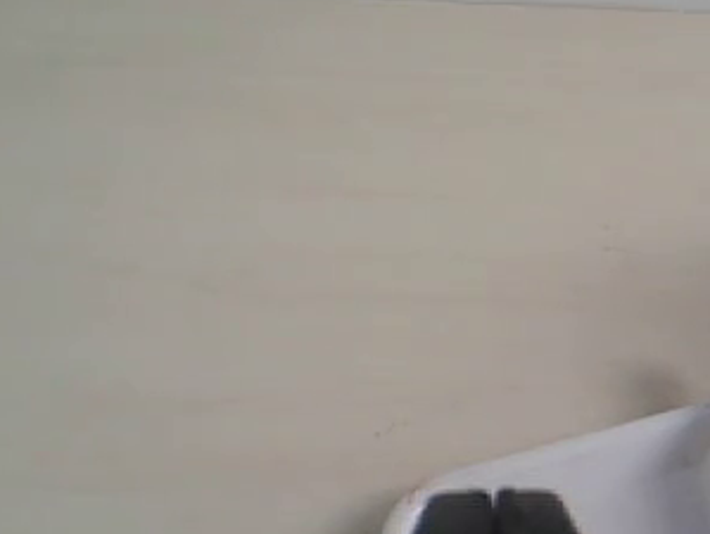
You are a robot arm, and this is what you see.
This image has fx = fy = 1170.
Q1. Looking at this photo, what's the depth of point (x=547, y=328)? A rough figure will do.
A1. 42 cm

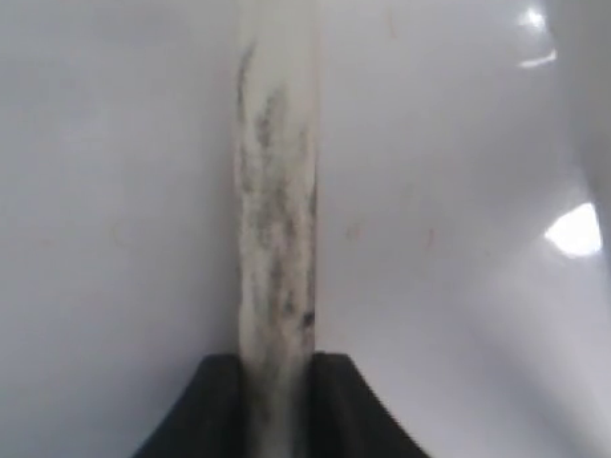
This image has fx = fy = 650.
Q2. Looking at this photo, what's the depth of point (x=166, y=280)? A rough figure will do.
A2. 12 cm

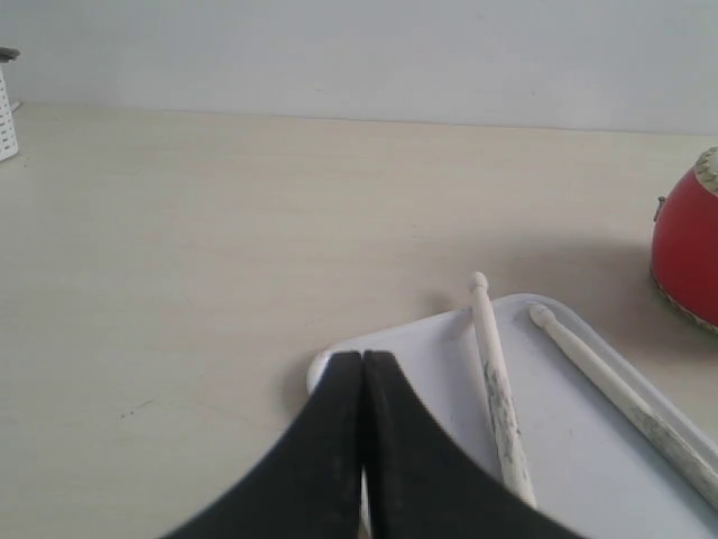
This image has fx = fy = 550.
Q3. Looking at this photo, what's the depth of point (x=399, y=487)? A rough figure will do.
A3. 7 cm

